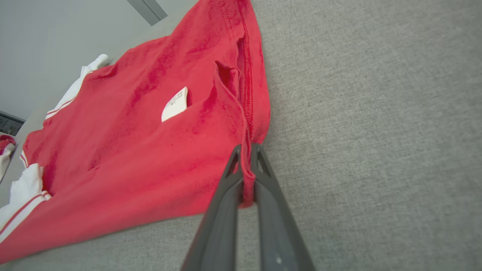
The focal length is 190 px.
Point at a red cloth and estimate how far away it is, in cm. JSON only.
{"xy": [133, 171], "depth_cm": 14.4}
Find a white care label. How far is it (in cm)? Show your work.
Pixel: (176, 105)
Edge pixels: (161, 118), (186, 96)
Apparent span = sqrt((186 - 161)^2 + (118 - 96)^2) = 33 px
True span: about 3.0 cm
Distance from the camera = focal length * true span / apparent span = 190 * 3.0 / 33 = 17.3 cm
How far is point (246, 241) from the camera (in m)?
0.116
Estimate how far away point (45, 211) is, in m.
0.175
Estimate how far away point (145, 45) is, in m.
0.242
